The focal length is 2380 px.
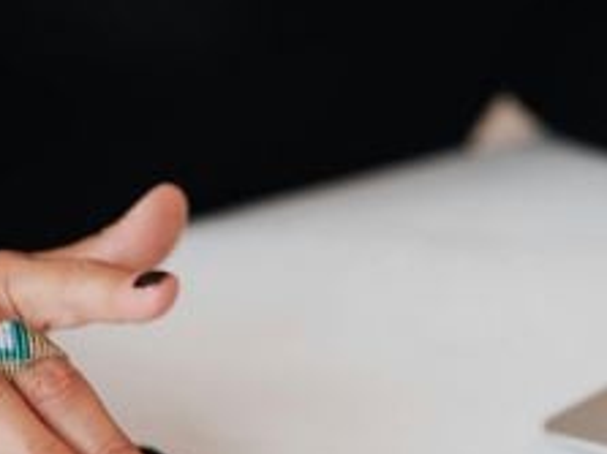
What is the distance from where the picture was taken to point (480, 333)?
3.25 ft

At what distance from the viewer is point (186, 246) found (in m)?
1.11

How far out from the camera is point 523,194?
119cm

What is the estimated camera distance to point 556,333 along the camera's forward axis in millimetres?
989

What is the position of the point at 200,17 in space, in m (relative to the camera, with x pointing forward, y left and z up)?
(1.16, 0.05, 0.10)

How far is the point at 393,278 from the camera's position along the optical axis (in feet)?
3.49

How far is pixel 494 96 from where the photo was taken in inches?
52.3

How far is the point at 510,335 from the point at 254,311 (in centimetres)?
11

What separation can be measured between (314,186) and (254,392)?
30cm

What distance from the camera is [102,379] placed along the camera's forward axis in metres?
0.95

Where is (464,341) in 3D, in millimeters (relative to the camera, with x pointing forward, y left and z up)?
(983, -67, -47)

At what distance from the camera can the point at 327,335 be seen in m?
0.99

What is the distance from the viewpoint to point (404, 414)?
907 millimetres

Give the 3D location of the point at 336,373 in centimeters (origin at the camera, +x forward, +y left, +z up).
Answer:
(95, -1, -6)
